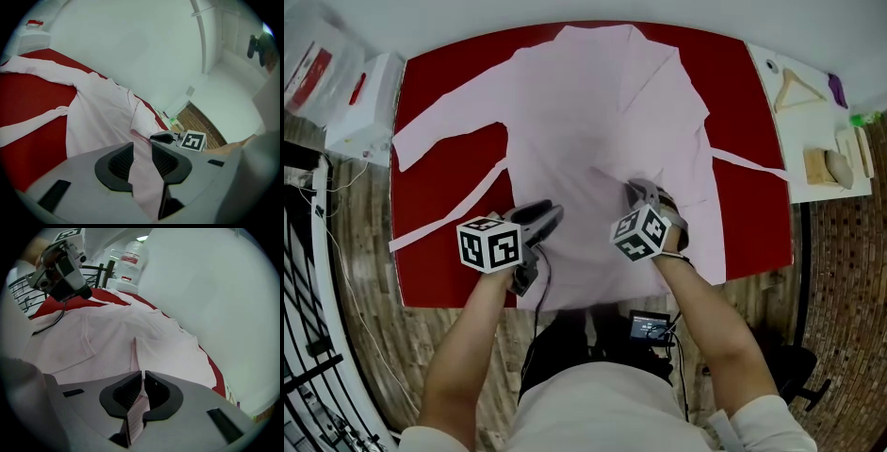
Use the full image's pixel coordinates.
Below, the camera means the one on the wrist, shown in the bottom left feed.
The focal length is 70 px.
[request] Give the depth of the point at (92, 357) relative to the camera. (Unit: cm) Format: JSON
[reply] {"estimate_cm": 10.1}
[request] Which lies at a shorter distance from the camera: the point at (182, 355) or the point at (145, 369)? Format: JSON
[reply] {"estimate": "point at (145, 369)"}
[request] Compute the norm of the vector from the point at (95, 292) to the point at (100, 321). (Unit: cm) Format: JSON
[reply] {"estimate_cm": 34.5}
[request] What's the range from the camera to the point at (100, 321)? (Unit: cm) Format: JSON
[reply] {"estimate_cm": 16.3}
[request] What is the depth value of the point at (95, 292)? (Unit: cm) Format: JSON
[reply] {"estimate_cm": 31.4}
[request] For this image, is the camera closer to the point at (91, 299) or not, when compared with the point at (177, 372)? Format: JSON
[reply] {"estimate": false}
